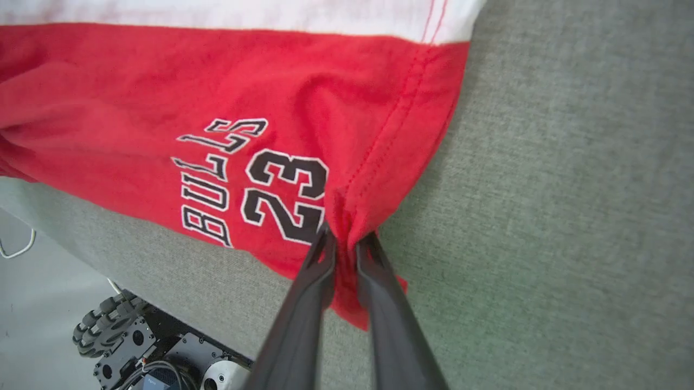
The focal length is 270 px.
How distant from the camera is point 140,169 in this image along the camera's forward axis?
15.6 centimetres

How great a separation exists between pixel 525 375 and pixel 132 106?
24.9cm

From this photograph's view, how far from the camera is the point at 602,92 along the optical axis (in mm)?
93

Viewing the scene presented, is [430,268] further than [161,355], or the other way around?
[161,355]

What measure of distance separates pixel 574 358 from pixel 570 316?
18mm

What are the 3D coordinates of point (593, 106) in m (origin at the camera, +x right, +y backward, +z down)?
(0.090, -0.094, -0.039)

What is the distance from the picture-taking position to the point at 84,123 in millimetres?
162

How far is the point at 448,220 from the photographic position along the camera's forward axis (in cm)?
11.4

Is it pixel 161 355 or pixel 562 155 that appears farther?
pixel 161 355

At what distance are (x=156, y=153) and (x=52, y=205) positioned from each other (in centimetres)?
19.9

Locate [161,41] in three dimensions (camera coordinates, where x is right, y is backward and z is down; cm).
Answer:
(-10.6, -14.7, -9.8)

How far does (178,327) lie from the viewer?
41.1cm

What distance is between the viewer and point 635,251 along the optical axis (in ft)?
0.302

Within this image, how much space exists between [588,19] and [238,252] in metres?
0.191

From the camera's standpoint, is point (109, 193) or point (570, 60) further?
point (109, 193)

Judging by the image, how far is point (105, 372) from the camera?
42.0 cm

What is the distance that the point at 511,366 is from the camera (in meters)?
0.112

